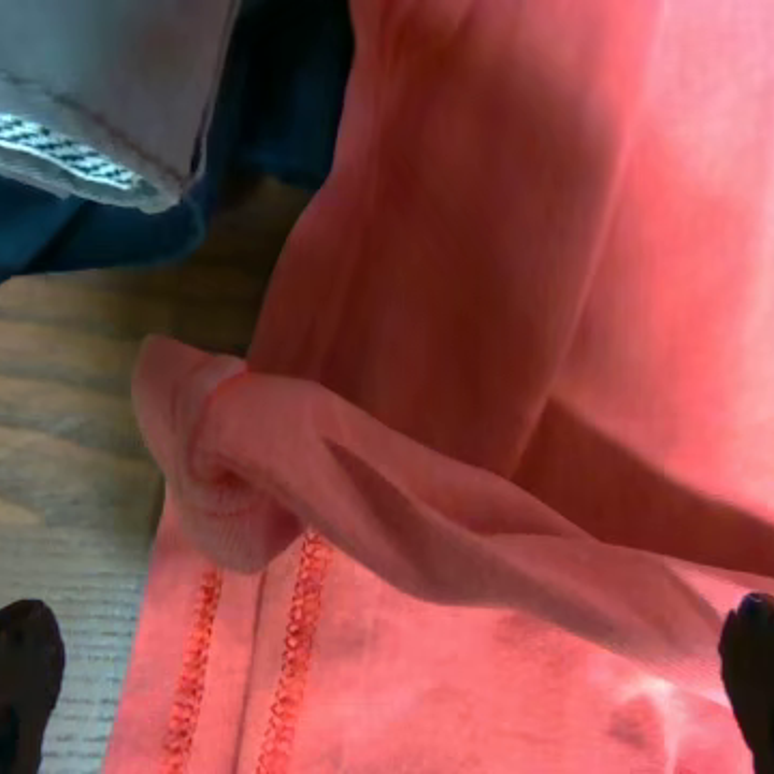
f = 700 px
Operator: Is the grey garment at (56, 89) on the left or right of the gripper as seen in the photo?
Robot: left
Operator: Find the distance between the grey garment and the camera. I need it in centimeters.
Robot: 6.2
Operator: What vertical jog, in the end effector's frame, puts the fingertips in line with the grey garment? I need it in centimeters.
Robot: up: 6.9
